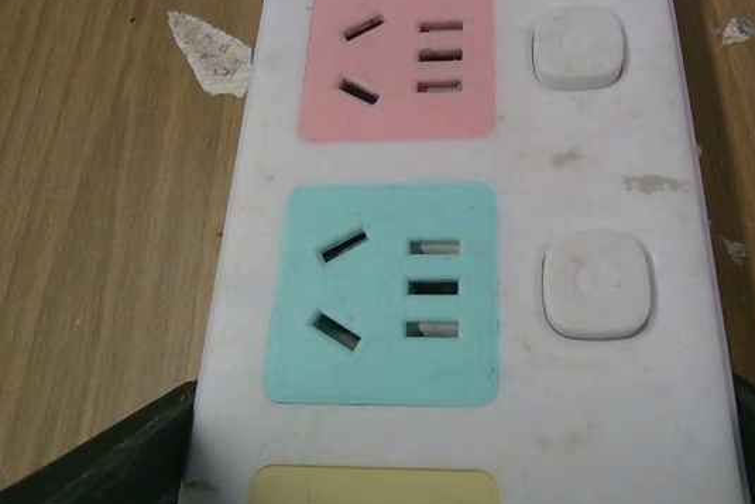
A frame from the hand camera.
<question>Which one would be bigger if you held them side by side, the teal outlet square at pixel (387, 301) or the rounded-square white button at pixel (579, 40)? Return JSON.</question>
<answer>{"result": "teal outlet square"}</answer>
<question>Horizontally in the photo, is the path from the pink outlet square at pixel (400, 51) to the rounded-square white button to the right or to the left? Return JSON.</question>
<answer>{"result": "right"}</answer>
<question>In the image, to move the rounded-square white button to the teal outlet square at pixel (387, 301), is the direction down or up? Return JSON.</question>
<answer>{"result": "down"}</answer>
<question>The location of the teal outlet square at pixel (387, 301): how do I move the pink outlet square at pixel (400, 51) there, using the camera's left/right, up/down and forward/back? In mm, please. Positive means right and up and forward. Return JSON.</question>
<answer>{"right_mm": 0, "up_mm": -41, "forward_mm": -15}</answer>
